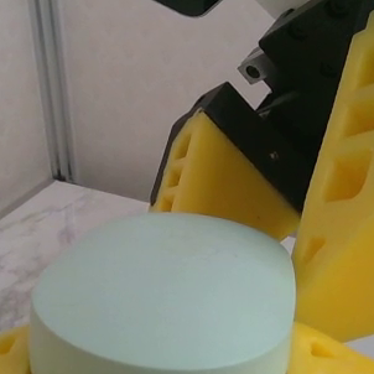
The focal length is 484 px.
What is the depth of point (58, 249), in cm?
69.1
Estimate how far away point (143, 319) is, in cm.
6.1
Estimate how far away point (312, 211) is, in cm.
9.7
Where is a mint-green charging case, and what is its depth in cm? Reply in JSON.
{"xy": [164, 344], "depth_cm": 5.7}
